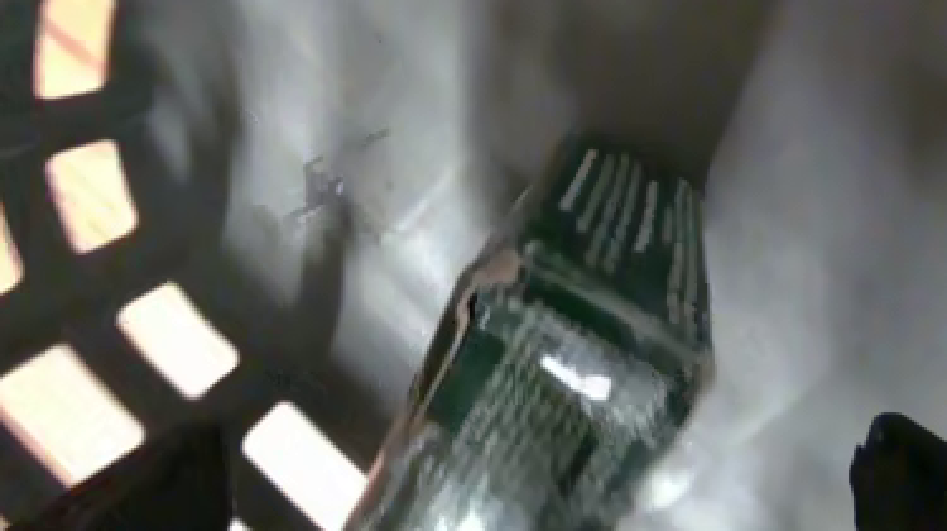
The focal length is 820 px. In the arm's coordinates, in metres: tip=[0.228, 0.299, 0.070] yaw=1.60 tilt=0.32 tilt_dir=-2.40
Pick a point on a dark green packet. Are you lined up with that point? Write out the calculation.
Dark green packet: at (569, 352)
Where the gripper would land: (527, 463)
Error right in the picture ≈ 0.007 m
Error up in the picture ≈ 0.020 m
Picture right, in the arm's axes = (cos(yaw), sin(yaw)) = (cos(1.60), sin(1.60)) = (-0.029, 1.000)
Picture up, in the arm's axes = (-sin(yaw), cos(yaw)) = (-1.000, -0.029)
Move = error right · picture right + error up · picture up = 0.007 · (-0.029, 1.000) + 0.020 · (-1.000, -0.029) = (-0.020, 0.006) m
Target = tip + move = (0.228, 0.299) + (-0.020, 0.006) = (0.208, 0.305) m
Length of the move = √((-0.020)² + 0.006²) = 0.021 m
Lined up (within 0.02 m)? 0.021 ≥ 0.02, so no
